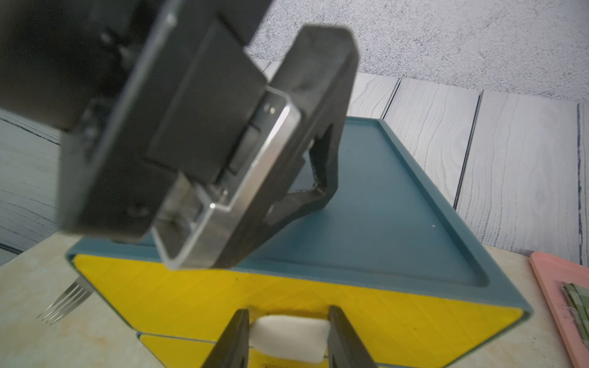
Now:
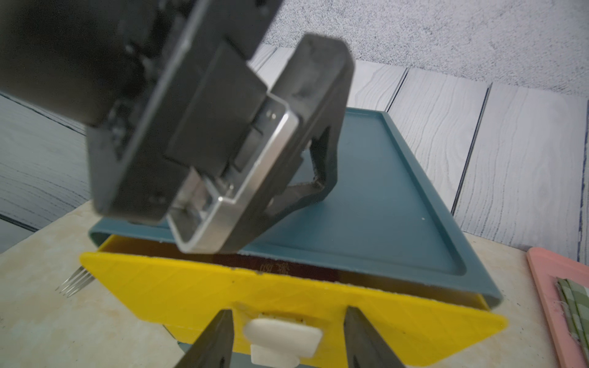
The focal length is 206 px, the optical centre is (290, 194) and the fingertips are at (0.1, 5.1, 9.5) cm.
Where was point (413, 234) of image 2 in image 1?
[424, 242]
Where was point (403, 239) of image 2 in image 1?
[414, 249]
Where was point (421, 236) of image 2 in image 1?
[433, 244]
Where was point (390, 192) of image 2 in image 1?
[395, 199]
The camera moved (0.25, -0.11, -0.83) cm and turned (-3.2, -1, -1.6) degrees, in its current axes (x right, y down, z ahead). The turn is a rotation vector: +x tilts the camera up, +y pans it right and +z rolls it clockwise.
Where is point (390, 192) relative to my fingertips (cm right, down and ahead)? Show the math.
Same point in image 1: (395, 199)
Lens distortion: small
Corrected for the turn = (395, 199) rotated by (3.2, 1, 1.6) degrees = (400, 190)
Parallax in x = 400 − 390 = 10 px
Pixels from centre = 400 − 290 = 110 px
Depth = (focal length × move right − pixels from centre × move ahead) ÷ parallax = (206 × 0.25 − 110 × (-0.83)) ÷ 10 = (51.5 − (-91.3)) ÷ 10 = 142.8 ÷ 10 = 14.3 cm
Right of the camera = (x − centre x) × depth ÷ focal length = (390 − 290) × 14.3 ÷ 206 = 6.9 cm
Down from the camera = (y − centre y) × depth ÷ focal length = (192 − 194) × 14.3 ÷ 206 = -0.1 cm
From the fingertips = (right, down, depth) − fingertips = (6.9, -0.1, 14.3) − (0.1, 5.1, 9.5) = (6.8, -5.2, 4.8) cm
Between the fingers? no
